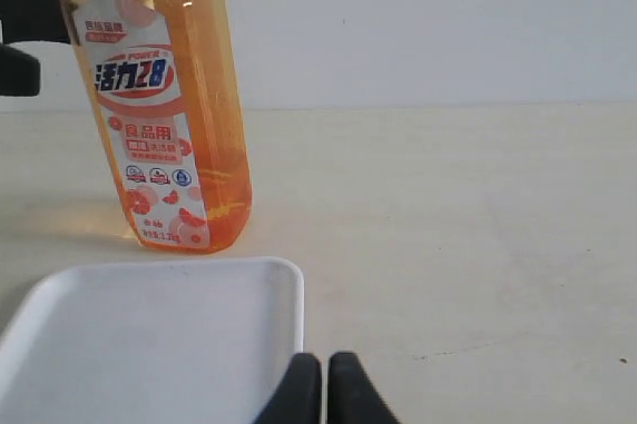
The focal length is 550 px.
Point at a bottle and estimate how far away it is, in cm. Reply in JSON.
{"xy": [154, 58], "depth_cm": 33.6}
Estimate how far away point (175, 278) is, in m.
0.411
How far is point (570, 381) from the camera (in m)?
0.331
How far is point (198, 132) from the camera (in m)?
0.374
